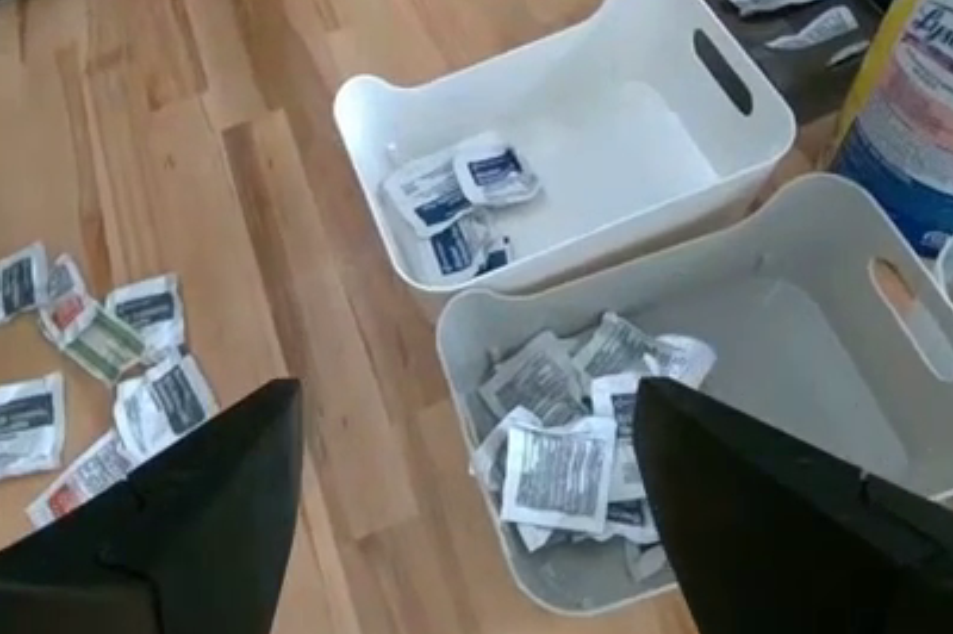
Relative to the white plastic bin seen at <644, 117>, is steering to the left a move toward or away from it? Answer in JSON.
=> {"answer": "away from"}
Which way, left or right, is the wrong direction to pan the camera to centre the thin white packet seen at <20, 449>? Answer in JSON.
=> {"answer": "right"}
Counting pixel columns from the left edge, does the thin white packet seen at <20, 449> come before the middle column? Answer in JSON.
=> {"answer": "yes"}
